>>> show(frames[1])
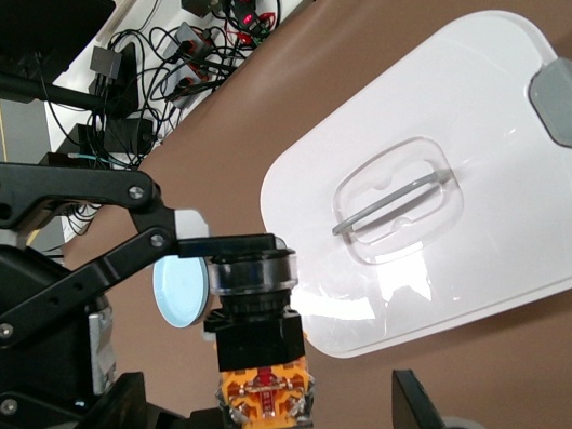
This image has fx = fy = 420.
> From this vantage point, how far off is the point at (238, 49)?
Approximately 77.4 cm
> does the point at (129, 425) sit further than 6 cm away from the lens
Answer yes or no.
Yes
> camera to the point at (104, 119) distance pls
Approximately 108.9 cm
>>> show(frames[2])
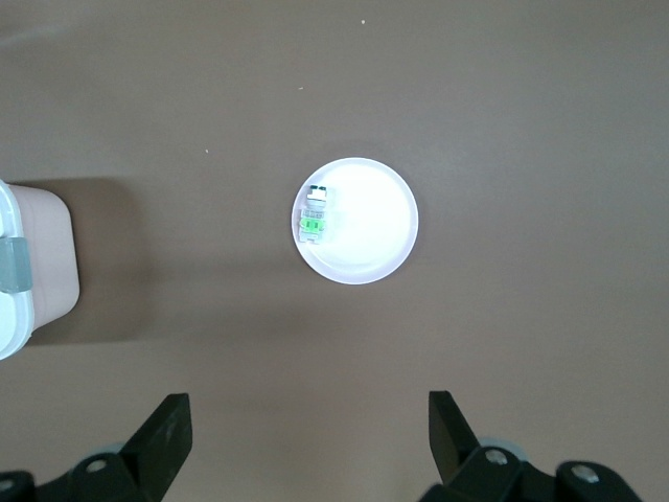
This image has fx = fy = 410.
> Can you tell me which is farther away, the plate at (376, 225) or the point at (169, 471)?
The plate at (376, 225)
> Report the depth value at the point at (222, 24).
Approximately 58.0 cm
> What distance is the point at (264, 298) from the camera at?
Approximately 62.3 cm
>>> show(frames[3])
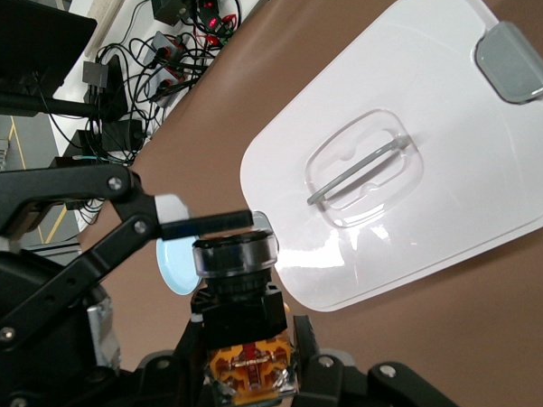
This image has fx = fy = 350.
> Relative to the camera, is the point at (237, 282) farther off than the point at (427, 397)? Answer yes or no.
Yes
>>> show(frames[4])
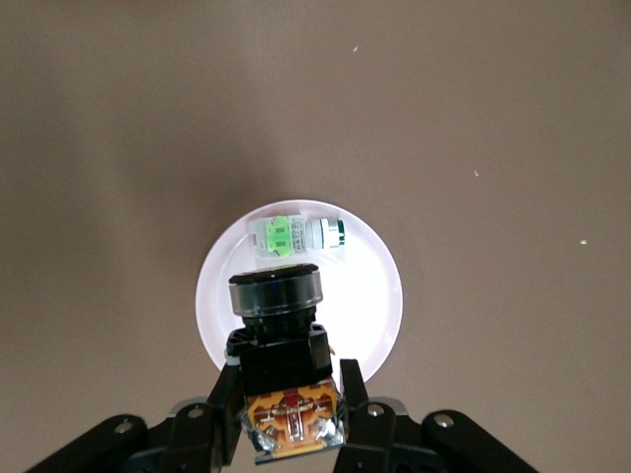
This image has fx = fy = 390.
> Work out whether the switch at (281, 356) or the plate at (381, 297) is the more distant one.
The plate
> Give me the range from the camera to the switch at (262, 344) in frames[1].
Approximately 18.1 cm
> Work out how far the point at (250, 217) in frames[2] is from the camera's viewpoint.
Approximately 61.0 cm
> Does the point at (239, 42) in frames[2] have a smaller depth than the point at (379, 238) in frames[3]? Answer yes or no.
No
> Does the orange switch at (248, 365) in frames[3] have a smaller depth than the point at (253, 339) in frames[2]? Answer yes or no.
Yes
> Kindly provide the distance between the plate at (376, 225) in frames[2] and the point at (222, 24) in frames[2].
Approximately 36.7 cm
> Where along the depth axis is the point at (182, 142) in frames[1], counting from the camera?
Approximately 89.0 cm
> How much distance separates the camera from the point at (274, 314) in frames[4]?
Approximately 14.7 cm
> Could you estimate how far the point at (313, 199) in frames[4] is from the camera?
Approximately 36.0 cm
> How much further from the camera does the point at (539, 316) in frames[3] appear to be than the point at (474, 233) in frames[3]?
Approximately 9.6 cm
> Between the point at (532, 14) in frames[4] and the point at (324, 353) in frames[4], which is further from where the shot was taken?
The point at (532, 14) in frames[4]
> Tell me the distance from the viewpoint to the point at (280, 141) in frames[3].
Approximately 42.4 cm
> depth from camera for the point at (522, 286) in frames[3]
Approximately 39.7 cm
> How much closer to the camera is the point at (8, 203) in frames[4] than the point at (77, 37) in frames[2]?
24.4 cm
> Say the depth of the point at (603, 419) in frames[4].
Approximately 37.6 cm
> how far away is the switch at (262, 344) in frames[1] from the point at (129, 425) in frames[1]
Approximately 6.4 cm
